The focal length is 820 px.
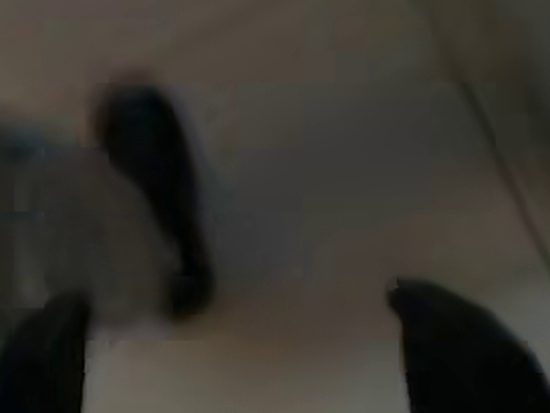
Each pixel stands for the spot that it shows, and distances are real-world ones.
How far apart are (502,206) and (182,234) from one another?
0.24m

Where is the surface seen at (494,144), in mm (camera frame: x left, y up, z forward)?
(-161, 47, 625)

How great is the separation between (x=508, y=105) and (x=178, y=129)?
24.5 cm

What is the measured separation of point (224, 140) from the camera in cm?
62.4

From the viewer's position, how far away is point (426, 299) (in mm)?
109

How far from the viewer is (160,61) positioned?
0.60m

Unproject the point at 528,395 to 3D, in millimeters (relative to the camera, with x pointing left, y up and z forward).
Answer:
(-26, -19, 88)

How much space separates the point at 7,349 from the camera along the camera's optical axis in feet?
0.30

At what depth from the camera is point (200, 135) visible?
0.62m

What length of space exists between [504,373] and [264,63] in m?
0.53

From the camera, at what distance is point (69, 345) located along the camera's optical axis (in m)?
0.10

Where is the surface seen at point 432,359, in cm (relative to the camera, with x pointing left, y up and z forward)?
(-1.8, -1.8, 10.0)

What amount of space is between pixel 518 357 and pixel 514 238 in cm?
56.2

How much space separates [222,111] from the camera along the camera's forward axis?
61.4 centimetres

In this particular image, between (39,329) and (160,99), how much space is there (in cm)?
53.1

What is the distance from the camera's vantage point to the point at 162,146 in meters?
0.61

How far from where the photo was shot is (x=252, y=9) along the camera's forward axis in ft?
1.97
